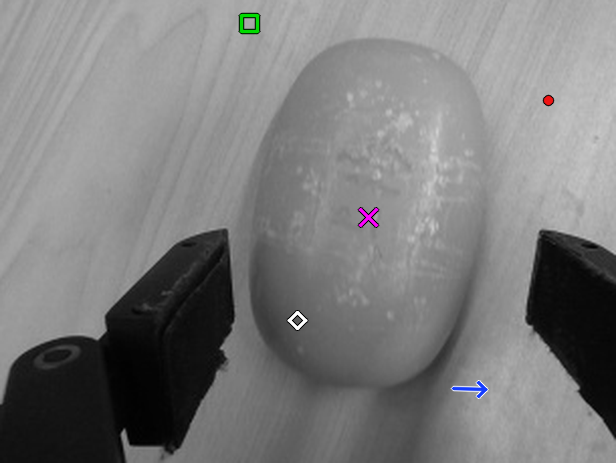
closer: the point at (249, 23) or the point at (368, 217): the point at (368, 217)
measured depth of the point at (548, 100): 0.125 meters
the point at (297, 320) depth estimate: 0.106 meters
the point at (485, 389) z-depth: 0.123 meters
